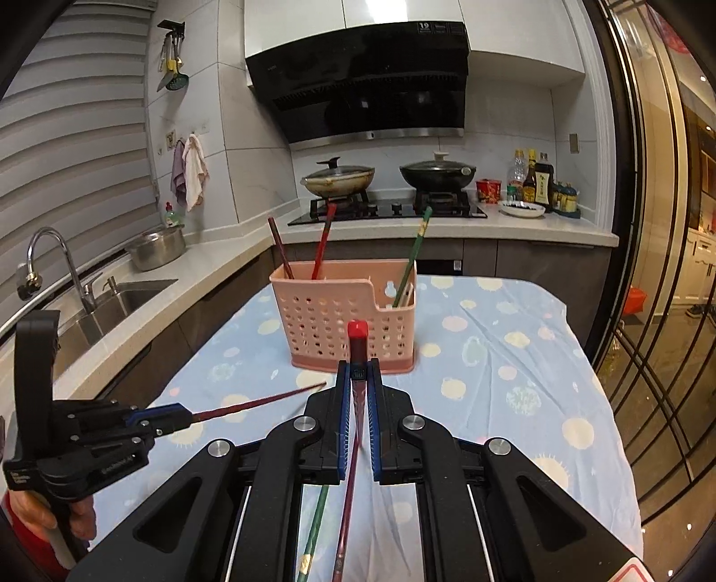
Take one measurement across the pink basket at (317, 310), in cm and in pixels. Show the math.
Physical size ~ 17.9 cm
Edge pixels: (281, 316), (414, 316)
Size in pixels = 414 - 281 = 133 px
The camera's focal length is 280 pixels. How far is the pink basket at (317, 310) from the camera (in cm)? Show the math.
Distance from the camera = focal length * physical size / size in pixels = 280 * 17.9 / 133 = 37.7 cm
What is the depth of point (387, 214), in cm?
100.6
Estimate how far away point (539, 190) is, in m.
0.956
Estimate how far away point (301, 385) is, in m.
0.376
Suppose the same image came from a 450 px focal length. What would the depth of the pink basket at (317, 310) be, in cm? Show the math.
Distance from the camera = focal length * physical size / size in pixels = 450 * 17.9 / 133 = 60.6 cm
